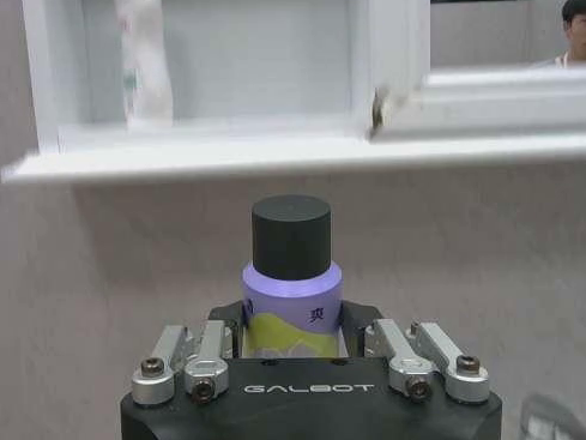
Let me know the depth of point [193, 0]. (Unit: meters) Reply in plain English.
Looking through the camera, point [193, 0] is about 0.466 meters away.

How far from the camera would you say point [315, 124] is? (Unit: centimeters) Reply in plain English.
The estimated depth of point [315, 124] from the camera is 41.5 centimeters.

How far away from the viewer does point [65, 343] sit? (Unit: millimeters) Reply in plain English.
Measured from the camera, point [65, 343] is 511 millimeters away.

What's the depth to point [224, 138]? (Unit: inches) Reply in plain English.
Measured from the camera, point [224, 138] is 15.7 inches away.

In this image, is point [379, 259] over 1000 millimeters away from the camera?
No.

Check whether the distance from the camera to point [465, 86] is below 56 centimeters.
Yes.

